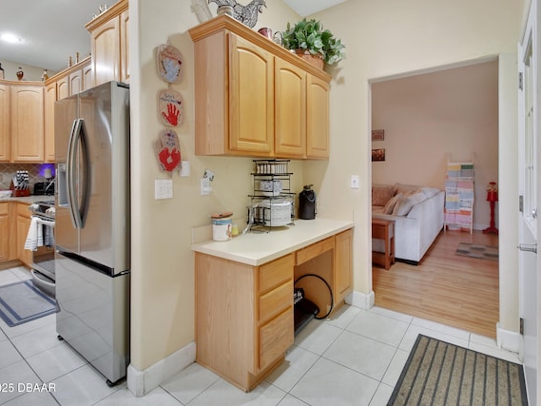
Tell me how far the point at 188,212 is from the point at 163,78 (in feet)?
2.70

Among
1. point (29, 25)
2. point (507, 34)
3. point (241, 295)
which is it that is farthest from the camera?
point (29, 25)

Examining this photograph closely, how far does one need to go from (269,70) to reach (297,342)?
2.00 metres

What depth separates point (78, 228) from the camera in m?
1.96

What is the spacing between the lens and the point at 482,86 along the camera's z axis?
18.3ft

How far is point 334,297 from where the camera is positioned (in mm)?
2490

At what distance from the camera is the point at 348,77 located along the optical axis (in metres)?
2.74

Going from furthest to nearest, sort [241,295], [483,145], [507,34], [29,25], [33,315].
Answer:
[483,145]
[29,25]
[33,315]
[507,34]
[241,295]

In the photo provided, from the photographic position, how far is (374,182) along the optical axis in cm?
738

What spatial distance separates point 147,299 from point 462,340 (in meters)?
2.26

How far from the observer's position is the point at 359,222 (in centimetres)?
274

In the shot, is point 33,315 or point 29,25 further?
point 29,25

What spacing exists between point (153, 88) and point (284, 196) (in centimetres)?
132

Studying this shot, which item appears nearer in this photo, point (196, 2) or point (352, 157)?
point (196, 2)

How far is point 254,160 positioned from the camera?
8.29ft

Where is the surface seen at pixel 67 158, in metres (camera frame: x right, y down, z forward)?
(-1.33, -0.29, 2.01)

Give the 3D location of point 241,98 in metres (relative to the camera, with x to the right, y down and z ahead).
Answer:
(-0.18, -0.66, 1.89)

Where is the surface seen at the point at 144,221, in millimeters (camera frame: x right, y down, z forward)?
(-712, 102, 1717)

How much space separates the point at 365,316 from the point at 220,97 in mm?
2168

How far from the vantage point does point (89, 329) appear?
1.95m

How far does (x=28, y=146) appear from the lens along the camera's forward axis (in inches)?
163

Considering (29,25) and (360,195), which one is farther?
(29,25)

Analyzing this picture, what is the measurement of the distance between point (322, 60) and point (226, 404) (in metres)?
2.72
